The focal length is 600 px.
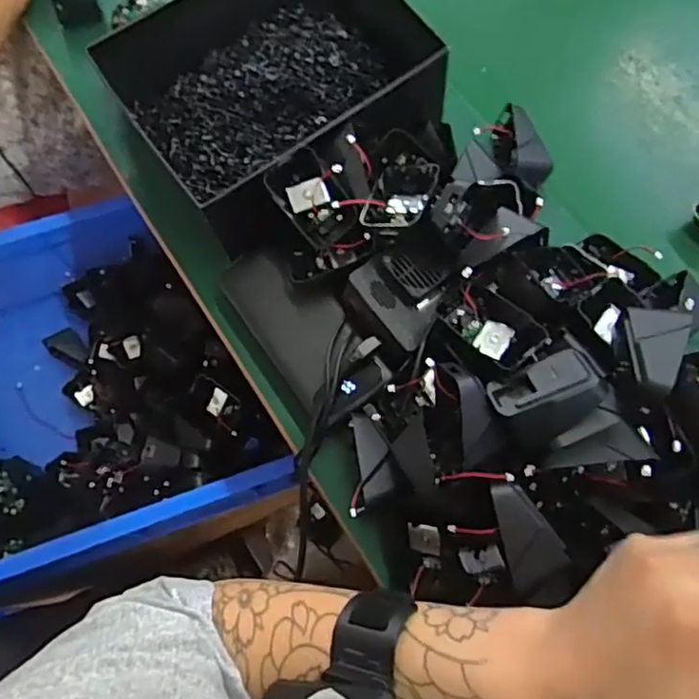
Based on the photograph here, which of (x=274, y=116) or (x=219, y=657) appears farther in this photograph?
(x=274, y=116)

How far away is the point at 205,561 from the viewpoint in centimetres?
105.7

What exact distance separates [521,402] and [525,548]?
9.0cm

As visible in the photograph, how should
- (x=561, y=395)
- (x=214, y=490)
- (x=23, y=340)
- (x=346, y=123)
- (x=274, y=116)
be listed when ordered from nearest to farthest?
(x=561, y=395)
(x=346, y=123)
(x=274, y=116)
(x=214, y=490)
(x=23, y=340)

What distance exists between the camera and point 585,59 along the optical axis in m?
0.91

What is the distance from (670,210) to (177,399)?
540 mm

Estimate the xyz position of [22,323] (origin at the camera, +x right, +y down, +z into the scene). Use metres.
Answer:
(-0.448, -0.036, 0.849)

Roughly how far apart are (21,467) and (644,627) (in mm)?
727

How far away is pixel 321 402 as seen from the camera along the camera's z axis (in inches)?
17.43

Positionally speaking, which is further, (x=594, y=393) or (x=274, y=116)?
(x=274, y=116)

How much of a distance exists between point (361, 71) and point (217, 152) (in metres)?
0.15

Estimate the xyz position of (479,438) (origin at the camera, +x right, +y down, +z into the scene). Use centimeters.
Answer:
(8.2, 5.6, 37.6)

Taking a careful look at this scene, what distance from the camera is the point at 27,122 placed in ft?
2.56

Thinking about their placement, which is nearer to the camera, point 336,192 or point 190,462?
point 336,192

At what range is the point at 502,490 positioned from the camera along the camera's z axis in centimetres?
36.7

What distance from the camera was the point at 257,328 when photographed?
1.577 ft

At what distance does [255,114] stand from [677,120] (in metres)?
0.38

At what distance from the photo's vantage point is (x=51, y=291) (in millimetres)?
841

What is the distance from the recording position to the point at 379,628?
297 mm

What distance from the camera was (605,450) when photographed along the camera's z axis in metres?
0.35

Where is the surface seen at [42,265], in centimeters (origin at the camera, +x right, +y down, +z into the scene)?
(-39.6, -10.9, 79.8)

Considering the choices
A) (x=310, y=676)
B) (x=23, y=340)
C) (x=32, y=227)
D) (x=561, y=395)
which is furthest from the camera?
(x=23, y=340)

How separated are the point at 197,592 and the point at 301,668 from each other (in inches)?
2.85
